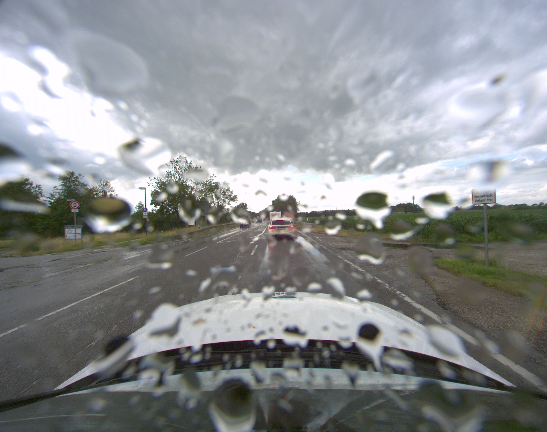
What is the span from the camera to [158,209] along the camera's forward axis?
49954 mm

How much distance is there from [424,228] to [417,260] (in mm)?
10491

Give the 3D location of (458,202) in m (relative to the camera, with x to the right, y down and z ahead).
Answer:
(5.21, -0.35, 5.89)

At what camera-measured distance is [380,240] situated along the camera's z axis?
14.8 m

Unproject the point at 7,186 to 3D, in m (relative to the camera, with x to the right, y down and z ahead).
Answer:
(-43.99, -4.61, 33.34)

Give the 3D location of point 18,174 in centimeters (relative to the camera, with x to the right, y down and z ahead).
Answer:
(-4524, -690, 3571)

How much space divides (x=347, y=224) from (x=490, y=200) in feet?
84.5

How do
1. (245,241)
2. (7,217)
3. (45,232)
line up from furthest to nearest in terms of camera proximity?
(7,217), (45,232), (245,241)

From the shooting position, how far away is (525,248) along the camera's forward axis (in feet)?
34.0

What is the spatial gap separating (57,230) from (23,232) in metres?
11.1

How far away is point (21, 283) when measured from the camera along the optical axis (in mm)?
5853

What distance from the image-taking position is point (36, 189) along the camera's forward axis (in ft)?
123

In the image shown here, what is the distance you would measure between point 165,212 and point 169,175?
80.0 feet

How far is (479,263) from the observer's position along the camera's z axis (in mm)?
5787

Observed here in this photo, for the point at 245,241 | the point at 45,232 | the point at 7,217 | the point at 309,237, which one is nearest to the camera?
the point at 245,241

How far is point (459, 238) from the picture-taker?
551 inches

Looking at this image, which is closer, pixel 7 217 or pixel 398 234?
pixel 398 234

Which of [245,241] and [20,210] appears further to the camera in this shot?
[20,210]

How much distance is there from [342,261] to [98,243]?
21.4m

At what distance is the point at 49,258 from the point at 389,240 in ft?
66.4

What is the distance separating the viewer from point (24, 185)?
114 feet

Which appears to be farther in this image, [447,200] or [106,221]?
[106,221]

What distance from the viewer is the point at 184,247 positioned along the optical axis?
1178 cm
